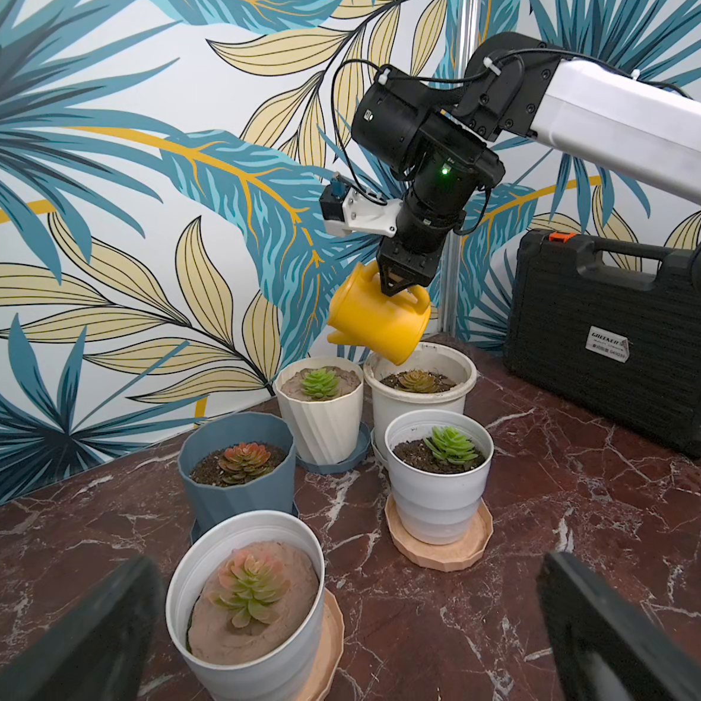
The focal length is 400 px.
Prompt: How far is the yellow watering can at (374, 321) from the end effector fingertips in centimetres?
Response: 44.3

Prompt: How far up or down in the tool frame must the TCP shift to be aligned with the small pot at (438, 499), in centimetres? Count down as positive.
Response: 26.0

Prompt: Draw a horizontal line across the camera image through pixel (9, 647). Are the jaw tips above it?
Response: Yes

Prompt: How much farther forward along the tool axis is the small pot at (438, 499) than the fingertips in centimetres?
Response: 26.3

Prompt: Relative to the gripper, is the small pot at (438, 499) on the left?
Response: No

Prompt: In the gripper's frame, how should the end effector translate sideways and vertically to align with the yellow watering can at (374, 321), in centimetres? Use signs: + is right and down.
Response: 3.5, 12.7

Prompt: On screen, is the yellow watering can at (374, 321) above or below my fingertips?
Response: Above

